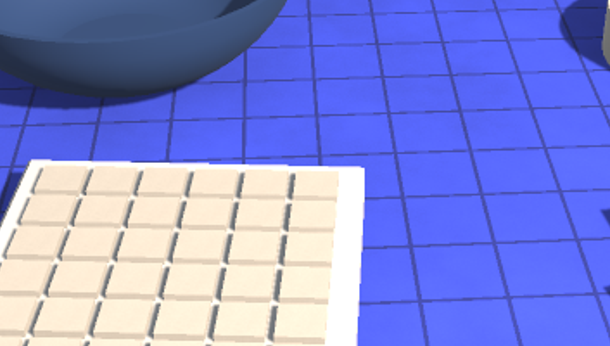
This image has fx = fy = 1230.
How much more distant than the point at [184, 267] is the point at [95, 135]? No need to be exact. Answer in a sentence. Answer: The depth offset of the point at [95, 135] relative to the point at [184, 267] is 0.10 m.
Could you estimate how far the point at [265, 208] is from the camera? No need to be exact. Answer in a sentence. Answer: From the lens, the point at [265, 208] is about 0.44 m away.
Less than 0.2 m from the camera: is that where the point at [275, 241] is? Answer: no
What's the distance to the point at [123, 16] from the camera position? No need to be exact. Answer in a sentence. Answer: The z-distance from the camera to the point at [123, 16] is 0.60 m.
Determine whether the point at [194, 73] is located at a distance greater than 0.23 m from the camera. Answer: yes
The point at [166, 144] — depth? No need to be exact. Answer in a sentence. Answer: The camera sees the point at [166, 144] at a depth of 0.51 m.
